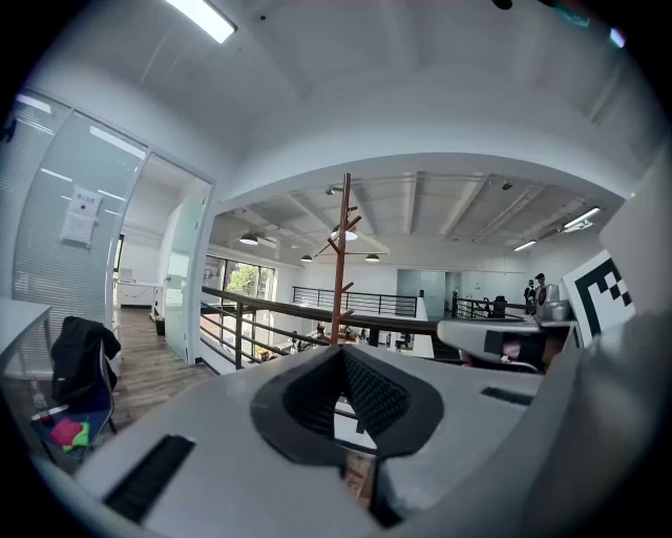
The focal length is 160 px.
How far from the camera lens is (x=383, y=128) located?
111.8cm

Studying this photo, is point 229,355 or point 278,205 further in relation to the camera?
point 278,205

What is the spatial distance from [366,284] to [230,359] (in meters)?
5.682

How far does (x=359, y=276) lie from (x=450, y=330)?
6.658 metres

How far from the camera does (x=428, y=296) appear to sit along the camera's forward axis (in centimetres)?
581.3

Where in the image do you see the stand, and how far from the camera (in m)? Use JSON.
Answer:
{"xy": [342, 246], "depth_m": 0.715}

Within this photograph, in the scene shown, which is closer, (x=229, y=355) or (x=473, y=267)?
(x=229, y=355)

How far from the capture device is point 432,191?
11.903 feet

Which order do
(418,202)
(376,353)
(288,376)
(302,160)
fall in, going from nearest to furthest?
(288,376), (376,353), (302,160), (418,202)

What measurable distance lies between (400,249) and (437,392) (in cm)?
669.0

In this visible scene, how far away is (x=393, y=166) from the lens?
1.155 metres

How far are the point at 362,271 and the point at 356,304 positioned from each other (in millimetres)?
1425

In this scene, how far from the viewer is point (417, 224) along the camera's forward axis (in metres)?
5.317

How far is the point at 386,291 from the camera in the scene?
20.631ft

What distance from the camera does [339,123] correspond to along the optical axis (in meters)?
1.335

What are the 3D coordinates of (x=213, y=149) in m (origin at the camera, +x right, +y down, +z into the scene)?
(-1.726, -1.632, 1.562)

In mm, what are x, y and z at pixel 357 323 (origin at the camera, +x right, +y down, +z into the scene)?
(129, 372, 1011)

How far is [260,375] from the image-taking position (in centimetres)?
6.5
